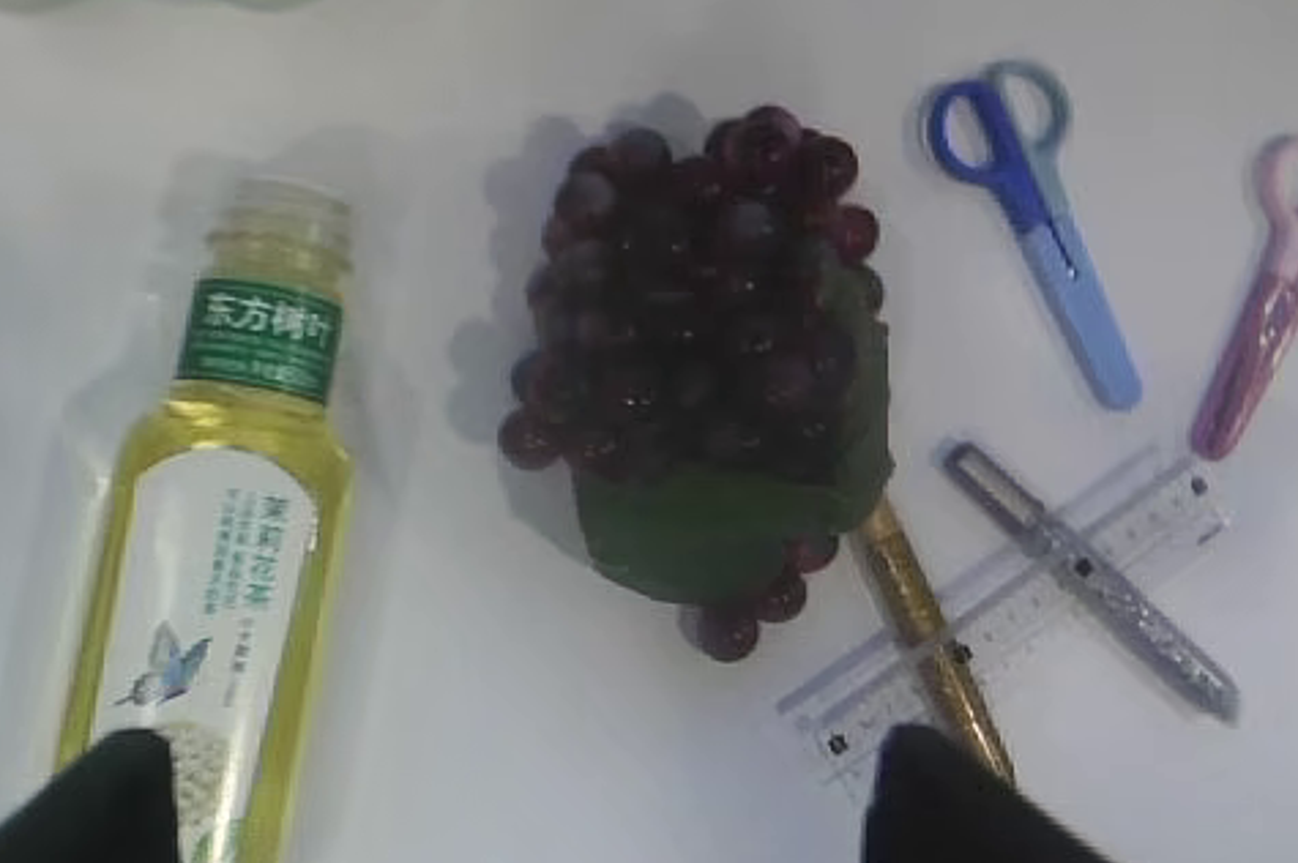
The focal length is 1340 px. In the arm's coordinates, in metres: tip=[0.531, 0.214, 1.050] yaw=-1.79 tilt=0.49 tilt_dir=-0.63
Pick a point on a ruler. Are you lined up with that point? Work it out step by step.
Ruler: at (1149, 517)
Spot straight below the gripper: (327, 657)
Offset right in the picture: about 0.271 m
Offset up in the picture: about 0.041 m
Picture right, in the arm's axes = (cos(yaw), sin(yaw)) = (cos(-1.79), sin(-1.79)) = (-0.217, -0.976)
Picture up, in the arm's axes = (-sin(yaw), cos(yaw)) = (0.976, -0.217)
Move = offset right * picture right + offset up * picture up = 0.271 * (-0.217, -0.976) + 0.041 * (0.976, -0.217) = (-0.019, -0.273) m
Target = tip + move = (0.531, 0.214) + (-0.019, -0.273) = (0.512, -0.059) m
Length of the move = sqrt((-0.019)^2 + (-0.273)^2) = 0.274 m
Lined up (within 0.02 m)? 0.274 >= 0.02, so no
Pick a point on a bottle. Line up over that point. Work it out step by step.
Bottle: at (233, 476)
Spot straight below the gripper: (327, 657)
Offset right in the picture: about -0.024 m
Offset up in the picture: about 0.045 m
Picture right, in the arm's axes = (cos(yaw), sin(yaw)) = (cos(-1.79), sin(-1.79)) = (-0.217, -0.976)
Picture up, in the arm's axes = (-sin(yaw), cos(yaw)) = (0.976, -0.217)
Move = offset right * picture right + offset up * picture up = -0.024 * (-0.217, -0.976) + 0.045 * (0.976, -0.217) = (0.049, 0.014) m
Target = tip + move = (0.531, 0.214) + (0.049, 0.014) = (0.580, 0.228) m
Length of the move = sqrt(0.049^2 + 0.014^2) = 0.051 m
Lined up before moving (within 0.02 m)? 0.051 >= 0.02, so no
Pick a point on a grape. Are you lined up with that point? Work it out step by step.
Grape: at (526, 441)
Spot straight below the gripper: (327, 657)
Offset right in the picture: about 0.055 m
Offset up in the picture: about 0.058 m
Picture right, in the arm's axes = (cos(yaw), sin(yaw)) = (cos(-1.79), sin(-1.79)) = (-0.217, -0.976)
Picture up, in the arm's axes = (-sin(yaw), cos(yaw)) = (0.976, -0.217)
Move = offset right * picture right + offset up * picture up = 0.055 * (-0.217, -0.976) + 0.058 * (0.976, -0.217) = (0.045, -0.066) m
Target = tip + move = (0.531, 0.214) + (0.045, -0.066) = (0.576, 0.148) m
Length of the move = sqrt(0.045^2 + (-0.066)^2) = 0.080 m
Lined up (within 0.02 m)? 0.080 >= 0.02, so no
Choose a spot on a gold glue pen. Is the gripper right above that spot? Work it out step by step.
Gold glue pen: at (900, 585)
Spot straight below the gripper: (327, 657)
Offset right in the picture: about 0.180 m
Offset up in the picture: about 0.019 m
Picture right, in the arm's axes = (cos(yaw), sin(yaw)) = (cos(-1.79), sin(-1.79)) = (-0.217, -0.976)
Picture up, in the arm's axes = (-sin(yaw), cos(yaw)) = (0.976, -0.217)
Move = offset right * picture right + offset up * picture up = 0.180 * (-0.217, -0.976) + 0.019 * (0.976, -0.217) = (-0.021, -0.180) m
Target = tip + move = (0.531, 0.214) + (-0.021, -0.180) = (0.510, 0.034) m
Length of the move = sqrt((-0.021)^2 + (-0.180)^2) = 0.181 m
Lined up (within 0.02 m)? 0.181 >= 0.02, so no
